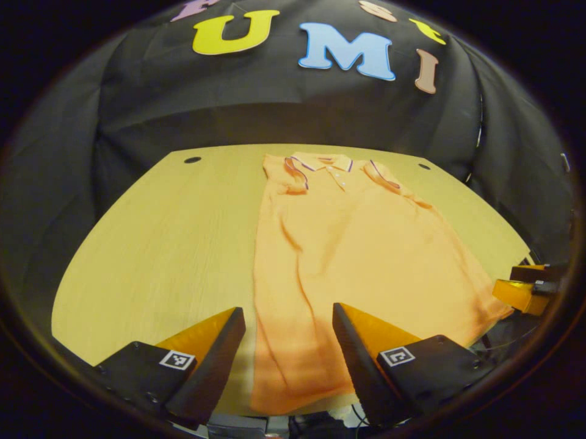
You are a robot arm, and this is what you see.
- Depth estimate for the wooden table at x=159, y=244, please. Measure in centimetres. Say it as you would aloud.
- twenty-six centimetres
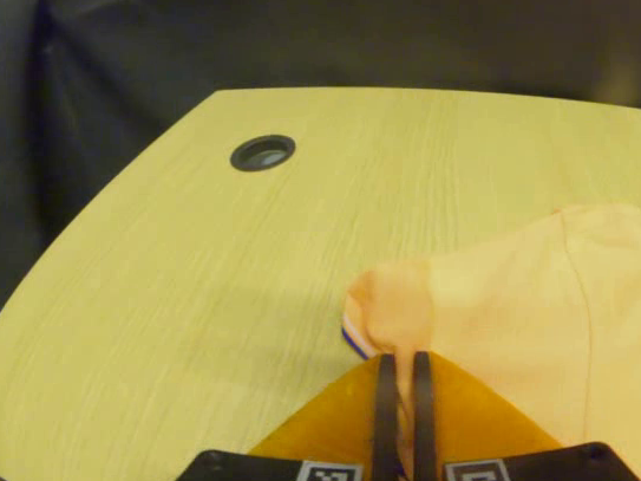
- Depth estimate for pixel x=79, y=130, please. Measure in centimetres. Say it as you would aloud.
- sixty-three centimetres
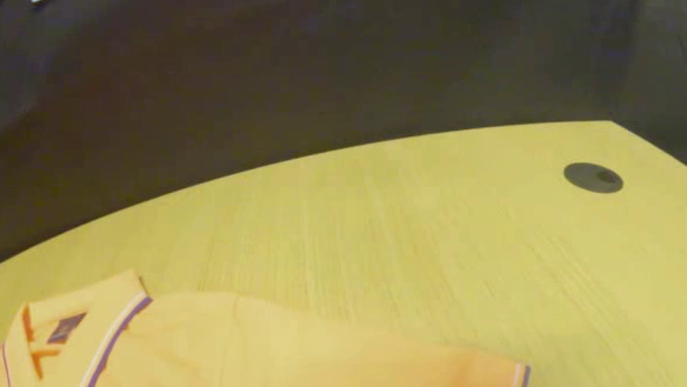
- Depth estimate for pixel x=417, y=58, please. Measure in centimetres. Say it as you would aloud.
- thirty-four centimetres
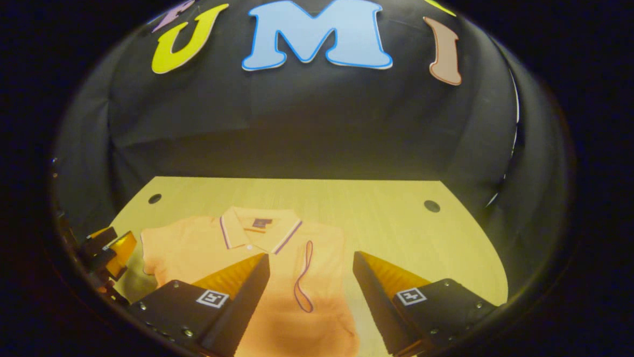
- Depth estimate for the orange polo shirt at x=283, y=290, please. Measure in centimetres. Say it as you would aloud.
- twenty-one centimetres
